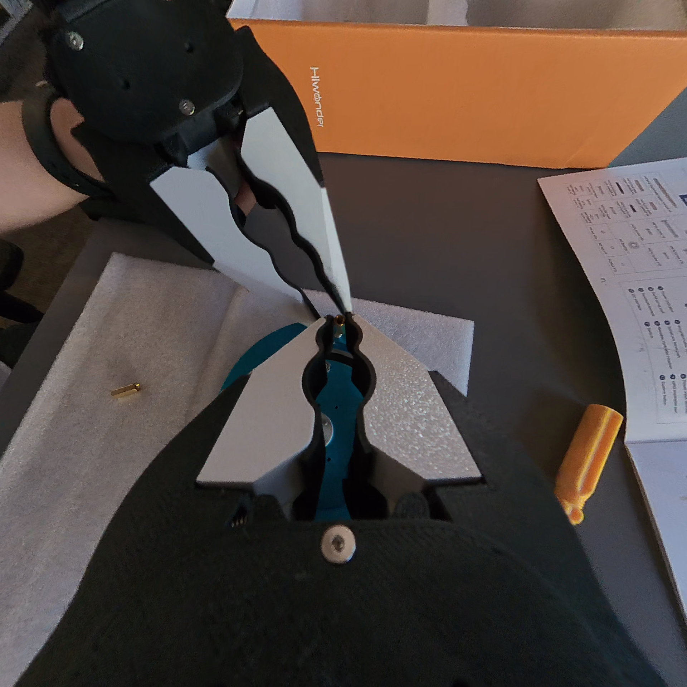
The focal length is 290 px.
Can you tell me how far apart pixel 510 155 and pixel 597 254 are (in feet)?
0.339

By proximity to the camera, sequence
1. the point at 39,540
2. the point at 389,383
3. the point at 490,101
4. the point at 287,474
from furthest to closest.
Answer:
the point at 490,101
the point at 39,540
the point at 389,383
the point at 287,474

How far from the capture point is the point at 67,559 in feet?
0.544

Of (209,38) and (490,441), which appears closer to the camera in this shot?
(490,441)

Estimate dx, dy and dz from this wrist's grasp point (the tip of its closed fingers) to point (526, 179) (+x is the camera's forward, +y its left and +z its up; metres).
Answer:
(0.083, -0.151, 0.121)

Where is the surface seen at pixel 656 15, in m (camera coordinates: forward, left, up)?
(0.175, -0.190, 0.199)

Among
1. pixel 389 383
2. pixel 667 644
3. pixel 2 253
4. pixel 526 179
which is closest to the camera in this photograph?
pixel 389 383

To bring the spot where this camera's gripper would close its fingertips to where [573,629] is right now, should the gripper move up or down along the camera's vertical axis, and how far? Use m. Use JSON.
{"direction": "down", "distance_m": 0.054}

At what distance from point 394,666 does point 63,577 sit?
226mm

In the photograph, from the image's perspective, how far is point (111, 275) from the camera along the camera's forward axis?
0.731ft

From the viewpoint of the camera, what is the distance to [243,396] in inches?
3.41

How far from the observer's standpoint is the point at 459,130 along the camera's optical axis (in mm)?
218

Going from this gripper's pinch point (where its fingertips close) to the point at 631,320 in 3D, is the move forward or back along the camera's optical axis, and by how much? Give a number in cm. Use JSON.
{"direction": "forward", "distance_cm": 2.5}

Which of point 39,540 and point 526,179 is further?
point 526,179

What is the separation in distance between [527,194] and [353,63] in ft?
0.525

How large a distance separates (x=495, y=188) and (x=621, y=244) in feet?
0.319

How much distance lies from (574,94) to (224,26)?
210 mm

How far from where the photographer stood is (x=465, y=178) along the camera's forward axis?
0.784 feet

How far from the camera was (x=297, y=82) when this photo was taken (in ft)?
0.662

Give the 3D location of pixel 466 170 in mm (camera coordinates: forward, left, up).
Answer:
(241, -103, 144)

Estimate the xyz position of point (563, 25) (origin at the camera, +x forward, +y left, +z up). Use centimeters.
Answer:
(20.9, -15.9, 23.0)

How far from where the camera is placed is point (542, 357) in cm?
19.1

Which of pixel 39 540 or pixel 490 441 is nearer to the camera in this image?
pixel 490 441

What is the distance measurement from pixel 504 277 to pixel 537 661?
214mm

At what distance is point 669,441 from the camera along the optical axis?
17.1 centimetres

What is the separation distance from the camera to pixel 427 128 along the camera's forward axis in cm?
22.1

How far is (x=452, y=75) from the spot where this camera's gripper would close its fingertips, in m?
0.177
